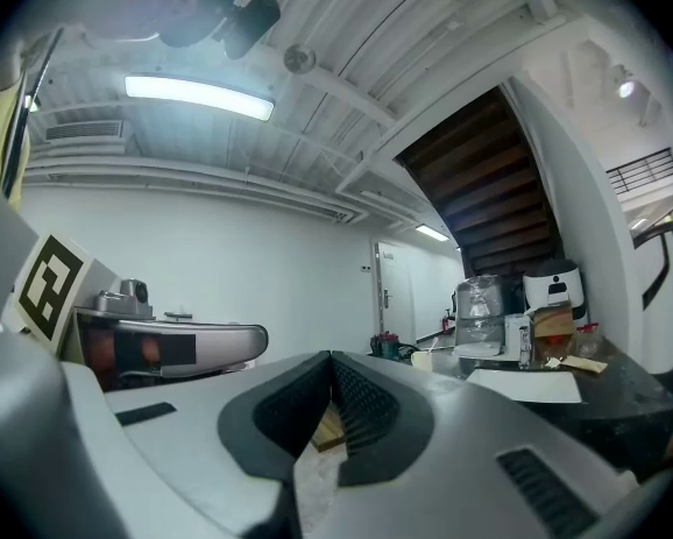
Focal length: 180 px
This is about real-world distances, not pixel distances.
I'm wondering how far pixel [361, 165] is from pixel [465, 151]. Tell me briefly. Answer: Straight line: 109cm.
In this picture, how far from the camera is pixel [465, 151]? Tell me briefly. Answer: The camera is 135cm from pixel [465, 151].
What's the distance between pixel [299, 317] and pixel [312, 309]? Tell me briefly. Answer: About 21cm, straight-line.
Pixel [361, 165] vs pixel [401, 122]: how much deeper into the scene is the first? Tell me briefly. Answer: 46cm, approximately.
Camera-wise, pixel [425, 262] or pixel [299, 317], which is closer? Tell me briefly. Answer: Pixel [299, 317], I think.
